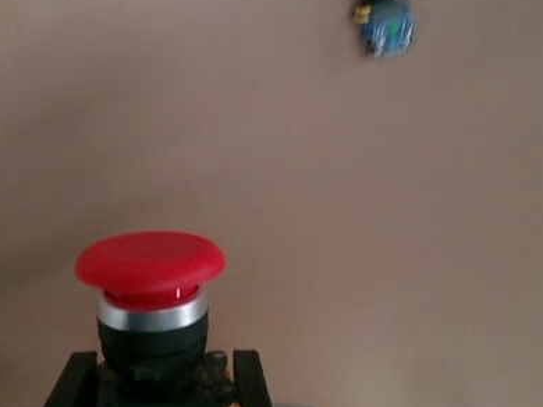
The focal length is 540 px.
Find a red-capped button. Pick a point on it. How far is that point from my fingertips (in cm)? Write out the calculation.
Where the fingertips would meet: at (164, 378), depth ≈ 16.4 cm
Red-capped button: at (148, 271), depth ≈ 13.6 cm
Forward = object depth - fingertip depth = 13.6 - 16.4 = -2.8 cm
Right of the fingertips ≈ -0.2 cm
Down from the fingertips ≈ -3.7 cm
Total distance = sqrt(forward^2 + right^2 + down^2) = sqrt((-2.8)^2 + (-0.2)^2 + (-3.7)^2) = 4.6 cm
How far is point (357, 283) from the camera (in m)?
0.528
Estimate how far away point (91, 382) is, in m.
0.146
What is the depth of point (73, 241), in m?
0.480
